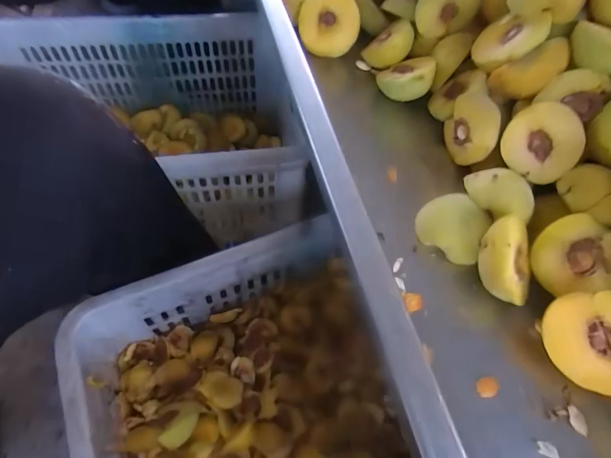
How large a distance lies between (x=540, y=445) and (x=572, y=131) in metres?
0.23

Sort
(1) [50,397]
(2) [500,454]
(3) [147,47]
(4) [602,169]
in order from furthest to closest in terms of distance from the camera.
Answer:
(3) [147,47], (1) [50,397], (4) [602,169], (2) [500,454]

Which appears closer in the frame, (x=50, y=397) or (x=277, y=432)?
(x=277, y=432)

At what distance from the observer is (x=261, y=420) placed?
39.6 centimetres

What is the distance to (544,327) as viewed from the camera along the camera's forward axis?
0.25 meters

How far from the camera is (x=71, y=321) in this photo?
35.9 cm

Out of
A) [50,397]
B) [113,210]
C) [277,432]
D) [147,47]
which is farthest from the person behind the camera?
[147,47]

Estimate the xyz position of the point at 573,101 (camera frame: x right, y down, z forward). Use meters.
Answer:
(0.220, -0.105, 0.308)

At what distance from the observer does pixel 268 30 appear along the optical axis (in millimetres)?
685

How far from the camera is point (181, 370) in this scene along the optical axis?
0.43 meters

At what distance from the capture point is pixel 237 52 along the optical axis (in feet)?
2.48

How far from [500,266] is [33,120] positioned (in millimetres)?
330

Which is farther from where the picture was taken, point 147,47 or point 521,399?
point 147,47

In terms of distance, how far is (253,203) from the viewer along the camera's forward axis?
60.5 cm

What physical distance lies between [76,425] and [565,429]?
360mm

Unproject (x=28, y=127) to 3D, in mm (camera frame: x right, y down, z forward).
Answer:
(-189, -70, 258)

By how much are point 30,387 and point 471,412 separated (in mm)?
624

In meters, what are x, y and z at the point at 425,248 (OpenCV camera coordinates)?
(0.095, 0.016, 0.296)

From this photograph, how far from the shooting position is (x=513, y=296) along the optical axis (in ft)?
0.84

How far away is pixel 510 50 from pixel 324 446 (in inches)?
16.32

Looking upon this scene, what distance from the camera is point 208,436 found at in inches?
15.00

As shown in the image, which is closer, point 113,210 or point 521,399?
point 521,399

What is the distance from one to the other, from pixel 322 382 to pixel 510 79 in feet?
1.18
